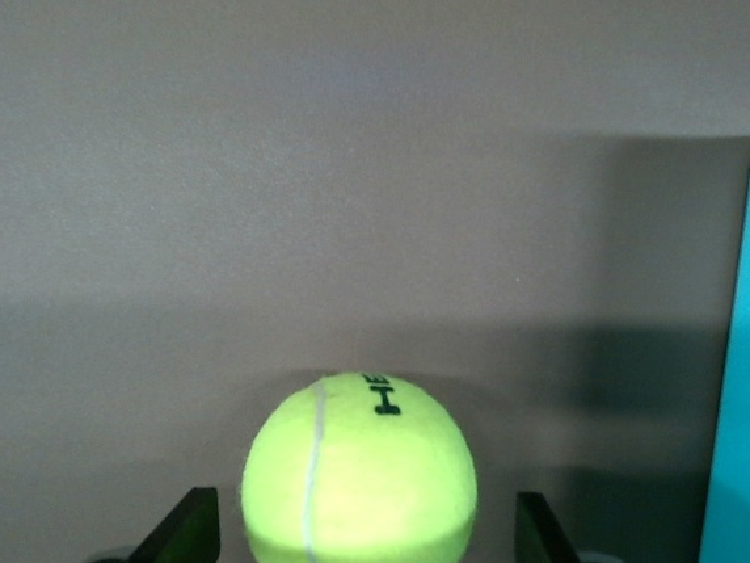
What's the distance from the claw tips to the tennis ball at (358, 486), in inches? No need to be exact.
about 2 inches
